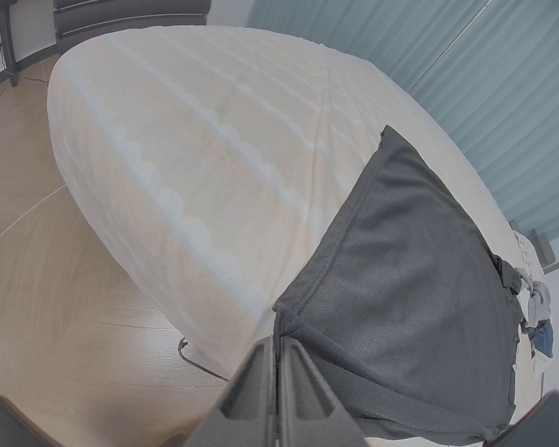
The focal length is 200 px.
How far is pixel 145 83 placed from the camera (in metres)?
0.159

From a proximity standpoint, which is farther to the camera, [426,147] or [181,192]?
[426,147]

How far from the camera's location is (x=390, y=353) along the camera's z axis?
0.371 feet

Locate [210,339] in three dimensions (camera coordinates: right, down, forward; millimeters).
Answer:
(-53, 88, 133)

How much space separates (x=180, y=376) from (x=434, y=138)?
1024 millimetres

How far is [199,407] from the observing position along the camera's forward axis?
34.1cm

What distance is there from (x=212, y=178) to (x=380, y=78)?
981 mm

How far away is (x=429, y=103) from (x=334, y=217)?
1631 mm

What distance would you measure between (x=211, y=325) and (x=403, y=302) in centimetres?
14.9

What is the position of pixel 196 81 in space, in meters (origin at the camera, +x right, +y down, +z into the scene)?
(-0.091, -0.161, 0.189)

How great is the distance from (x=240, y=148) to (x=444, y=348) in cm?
26.1

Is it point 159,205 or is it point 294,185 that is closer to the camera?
point 159,205

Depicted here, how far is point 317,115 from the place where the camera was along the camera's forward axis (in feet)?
0.798

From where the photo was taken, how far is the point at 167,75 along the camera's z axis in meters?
0.176

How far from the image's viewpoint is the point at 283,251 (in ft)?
0.432

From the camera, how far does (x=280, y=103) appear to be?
0.224 metres

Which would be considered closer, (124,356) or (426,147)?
(124,356)

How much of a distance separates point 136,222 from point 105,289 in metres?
0.453

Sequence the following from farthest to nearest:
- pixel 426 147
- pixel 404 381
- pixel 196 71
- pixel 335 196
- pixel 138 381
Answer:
pixel 426 147 > pixel 138 381 > pixel 196 71 > pixel 335 196 > pixel 404 381

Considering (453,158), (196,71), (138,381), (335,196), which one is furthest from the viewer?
(453,158)

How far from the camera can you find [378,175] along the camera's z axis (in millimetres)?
204

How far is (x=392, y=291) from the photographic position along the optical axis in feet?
0.453

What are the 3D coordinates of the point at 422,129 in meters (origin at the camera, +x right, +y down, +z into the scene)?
(0.449, -0.303, 0.524)
